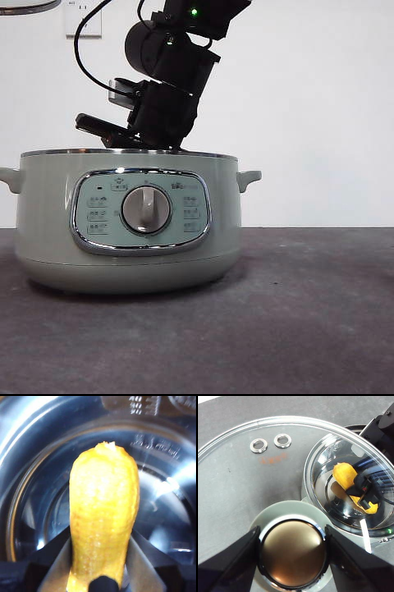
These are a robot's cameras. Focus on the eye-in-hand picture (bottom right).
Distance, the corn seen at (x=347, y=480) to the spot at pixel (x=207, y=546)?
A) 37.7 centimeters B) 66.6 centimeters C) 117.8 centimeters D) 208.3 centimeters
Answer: A)
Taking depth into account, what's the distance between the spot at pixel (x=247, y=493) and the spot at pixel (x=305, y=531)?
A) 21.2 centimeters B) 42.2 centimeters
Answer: B)
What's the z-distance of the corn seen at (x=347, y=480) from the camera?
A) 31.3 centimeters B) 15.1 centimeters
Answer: A)
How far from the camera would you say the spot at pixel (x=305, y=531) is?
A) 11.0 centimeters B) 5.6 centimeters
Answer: A)
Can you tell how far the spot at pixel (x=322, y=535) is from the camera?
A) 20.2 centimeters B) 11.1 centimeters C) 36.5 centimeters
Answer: B)
